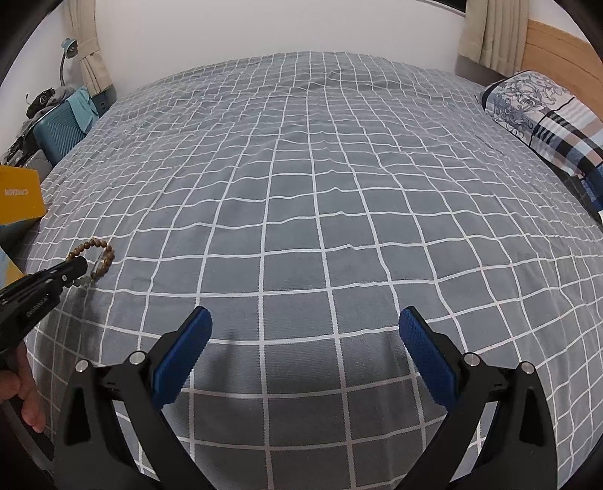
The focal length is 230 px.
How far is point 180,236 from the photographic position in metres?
0.20

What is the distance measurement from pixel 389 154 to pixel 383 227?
16.5 cm

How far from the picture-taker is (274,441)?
0.10 meters

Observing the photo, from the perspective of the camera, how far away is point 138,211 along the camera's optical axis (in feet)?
0.74

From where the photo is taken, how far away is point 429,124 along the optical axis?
403 millimetres

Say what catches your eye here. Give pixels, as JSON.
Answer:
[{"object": "bracelet", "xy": [99, 256]}]

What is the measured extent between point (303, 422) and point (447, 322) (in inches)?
4.87

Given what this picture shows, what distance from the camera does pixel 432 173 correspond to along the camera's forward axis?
26.8 cm

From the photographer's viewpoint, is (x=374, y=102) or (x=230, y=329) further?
(x=374, y=102)

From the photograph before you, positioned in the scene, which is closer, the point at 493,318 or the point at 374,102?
the point at 493,318

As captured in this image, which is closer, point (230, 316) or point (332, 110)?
point (230, 316)

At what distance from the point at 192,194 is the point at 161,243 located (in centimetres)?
7.6

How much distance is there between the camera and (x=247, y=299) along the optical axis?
160mm

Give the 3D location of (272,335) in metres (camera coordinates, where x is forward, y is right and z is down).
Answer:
(0.144, -0.023, 0.059)

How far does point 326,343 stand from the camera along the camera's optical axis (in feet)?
0.46

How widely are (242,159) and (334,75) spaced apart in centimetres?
53.8

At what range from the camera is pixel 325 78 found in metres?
0.57

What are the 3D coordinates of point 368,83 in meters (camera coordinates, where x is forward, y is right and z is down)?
(0.569, 0.186, -0.498)
